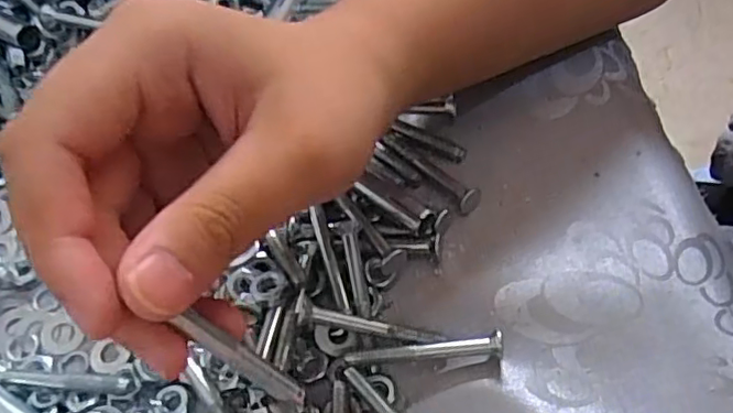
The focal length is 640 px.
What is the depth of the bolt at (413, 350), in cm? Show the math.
Edges: (346, 364), (502, 342)
True span ≈ 5.7 cm
Span in pixels = √((502 − 346)² + (364 − 342)²) = 158 px
Distance = focal length × true span / span in pixels = 640 × 5.7 / 158 = 23.1 cm
